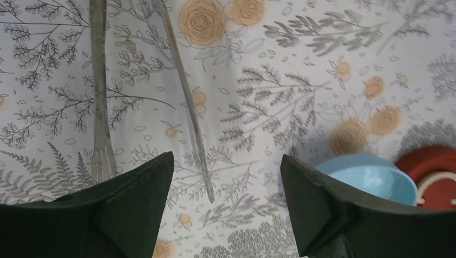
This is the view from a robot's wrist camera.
What's the spacing between the jaw tips and the red-brown lid (cm)?
Answer: 22.2 cm
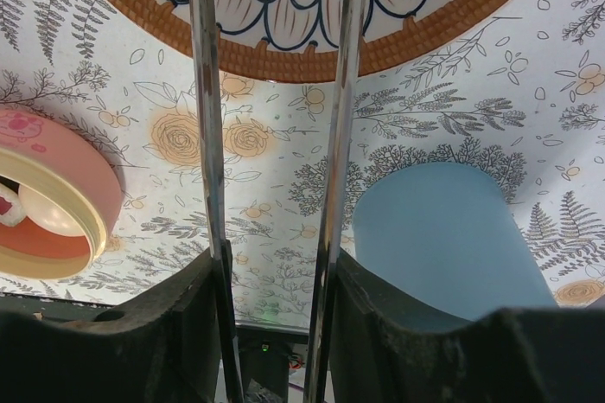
What's the spacing between the jaw tips and the salmon-pink bowl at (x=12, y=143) (cm)?
Answer: 16.1 cm
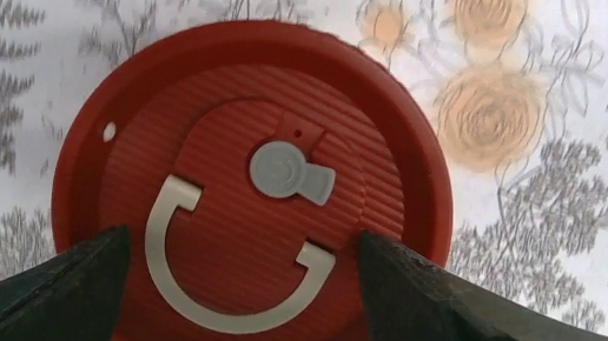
What's the spacing between the jaw tips and the dark red round lid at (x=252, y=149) (cm)?
Answer: 2.9 cm
